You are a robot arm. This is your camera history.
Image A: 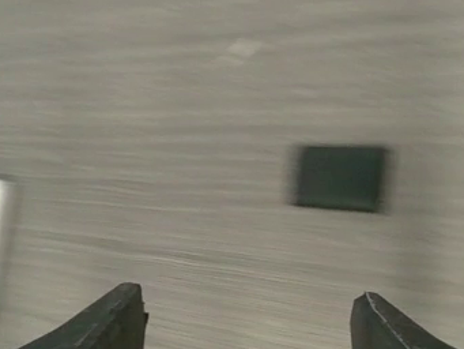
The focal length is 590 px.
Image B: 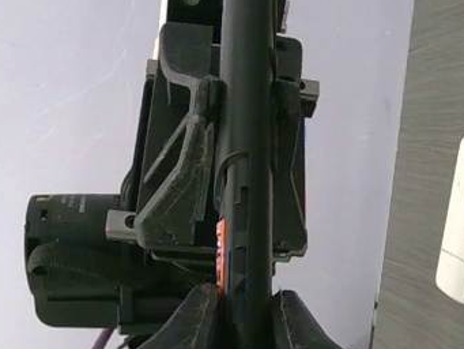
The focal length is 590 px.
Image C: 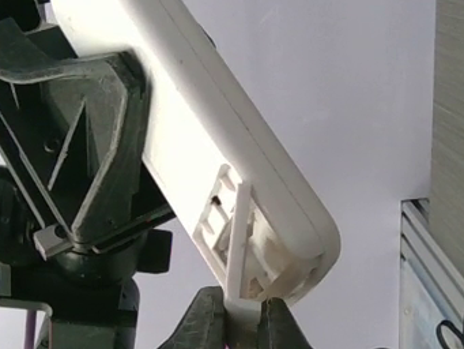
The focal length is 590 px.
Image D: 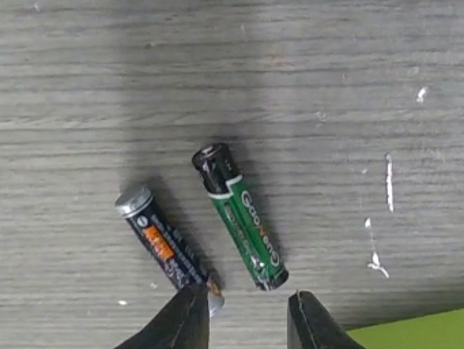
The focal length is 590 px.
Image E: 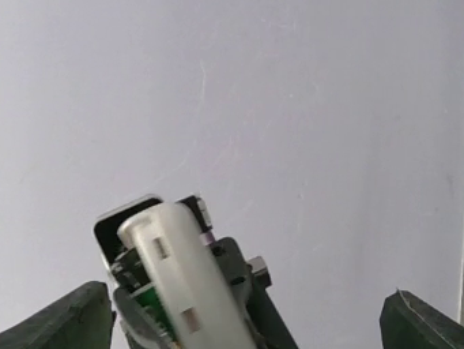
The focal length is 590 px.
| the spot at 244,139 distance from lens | 70.1cm |
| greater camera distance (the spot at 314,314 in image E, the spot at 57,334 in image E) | The spot at 314,314 in image E |
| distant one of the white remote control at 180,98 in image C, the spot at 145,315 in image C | The spot at 145,315 in image C |
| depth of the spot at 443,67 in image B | 56.5cm |
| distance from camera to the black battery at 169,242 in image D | 15.9cm |
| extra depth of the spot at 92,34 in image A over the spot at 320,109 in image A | 12.2cm |
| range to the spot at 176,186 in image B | 18.5cm |
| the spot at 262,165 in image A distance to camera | 39.4cm |
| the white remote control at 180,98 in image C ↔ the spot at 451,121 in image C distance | 43.4cm |
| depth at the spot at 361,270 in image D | 16.9cm |
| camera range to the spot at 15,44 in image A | 55.1cm |
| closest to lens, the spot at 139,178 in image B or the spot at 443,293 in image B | The spot at 139,178 in image B |
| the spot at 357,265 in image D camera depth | 16.9cm |
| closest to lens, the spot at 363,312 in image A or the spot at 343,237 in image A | The spot at 363,312 in image A |
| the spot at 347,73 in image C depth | 64.7cm |
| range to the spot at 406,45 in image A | 35.4cm |
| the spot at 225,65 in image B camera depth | 16.0cm |
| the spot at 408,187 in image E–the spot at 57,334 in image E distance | 66.1cm |
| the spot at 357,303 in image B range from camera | 74.5cm |
